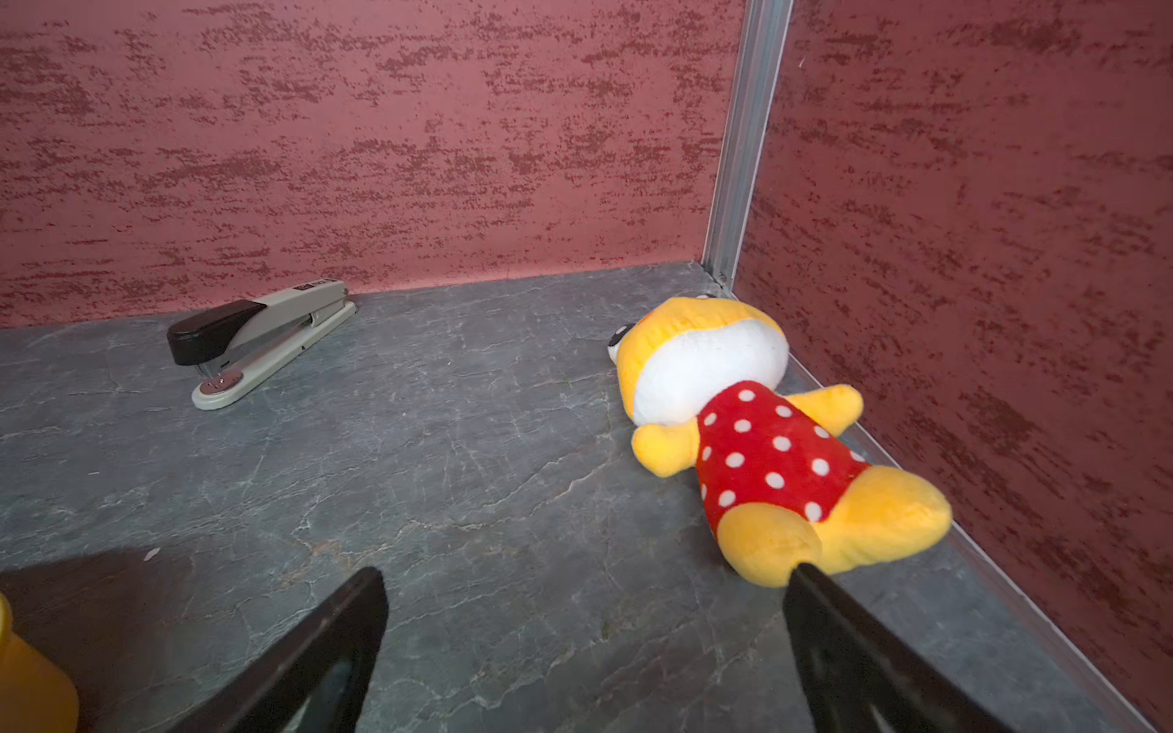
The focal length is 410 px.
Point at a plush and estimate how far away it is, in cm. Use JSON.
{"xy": [800, 502], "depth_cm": 18.7}
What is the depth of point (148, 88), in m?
0.354
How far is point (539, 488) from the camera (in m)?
0.263
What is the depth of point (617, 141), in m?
0.456
